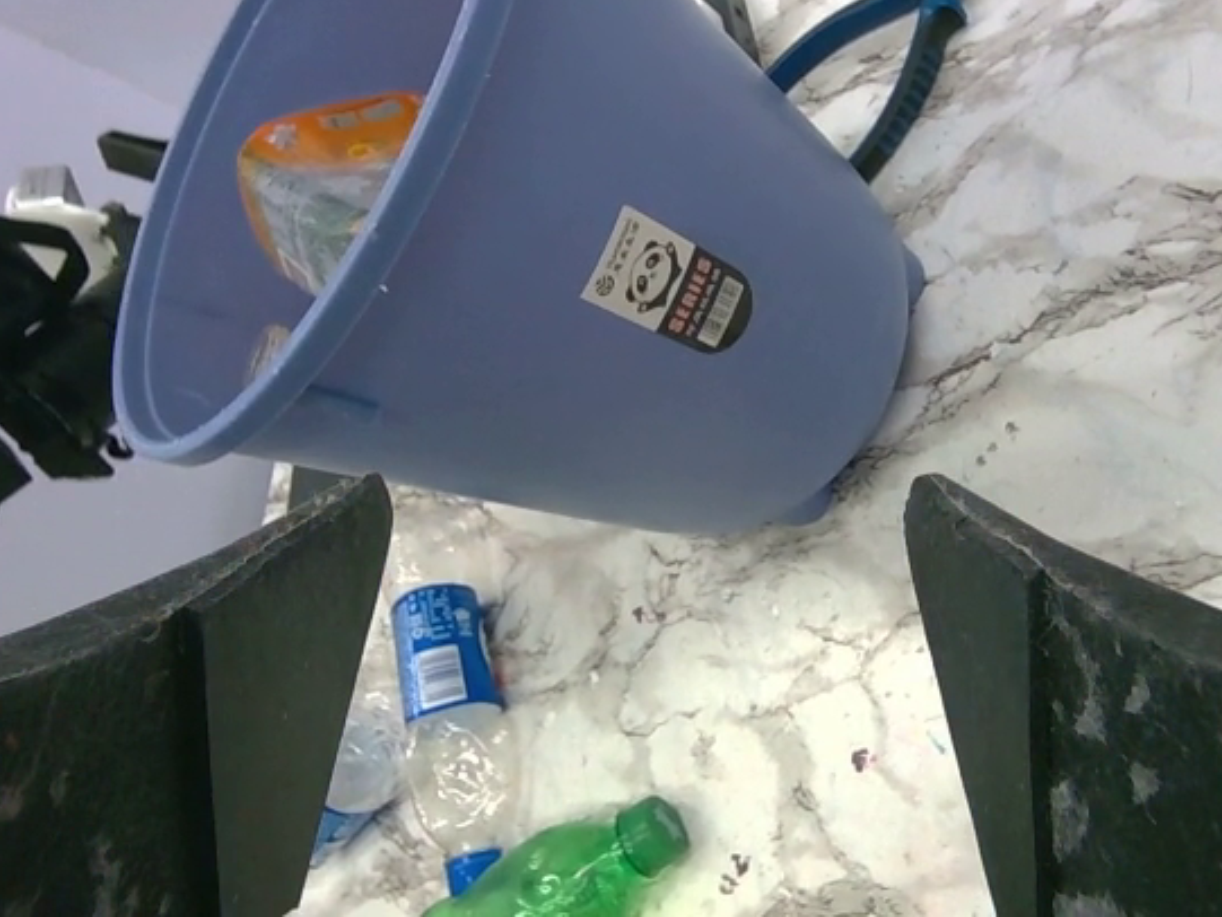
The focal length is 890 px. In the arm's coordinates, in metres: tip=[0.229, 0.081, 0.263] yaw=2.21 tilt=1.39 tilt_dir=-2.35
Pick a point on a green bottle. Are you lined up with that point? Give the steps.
Green bottle: at (592, 866)
Where the gripper would land, going straight down: (1130, 664)
Offset right in the image ≈ -0.243 m
Offset up in the image ≈ -0.066 m
Image right, in the arm's axes = (cos(yaw), sin(yaw)) = (cos(2.21), sin(2.21)) = (-0.597, 0.803)
Image up, in the arm's axes = (-sin(yaw), cos(yaw)) = (-0.803, -0.597)
Move = offset right · image right + offset up · image up = -0.243 · (-0.597, 0.803) + (-0.066) · (-0.803, -0.597) = (0.198, -0.156) m
Target = tip + move = (0.229, 0.081) + (0.198, -0.156) = (0.427, -0.075) m
Length of the move = √(0.198² + (-0.156)²) = 0.252 m
Lined up (within 0.02 m)? 0.252 ≥ 0.02, so no
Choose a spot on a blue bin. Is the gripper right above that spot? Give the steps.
Blue bin: at (617, 301)
Where the gripper would land, going straight down: (1130, 664)
Offset right in the image ≈ -0.065 m
Offset up in the image ≈ 0.092 m
Image right, in the arm's axes = (cos(yaw), sin(yaw)) = (cos(2.21), sin(2.21)) = (-0.597, 0.803)
Image up, in the arm's axes = (-sin(yaw), cos(yaw)) = (-0.803, -0.597)
Move = offset right · image right + offset up · image up = -0.065 · (-0.597, 0.803) + 0.092 · (-0.803, -0.597) = (-0.035, -0.107) m
Target = tip + move = (0.229, 0.081) + (-0.035, -0.107) = (0.194, -0.026) m
Length of the move = √((-0.035)² + (-0.107)²) = 0.113 m
Lined up (within 0.02 m)? 0.113 ≥ 0.02, so no
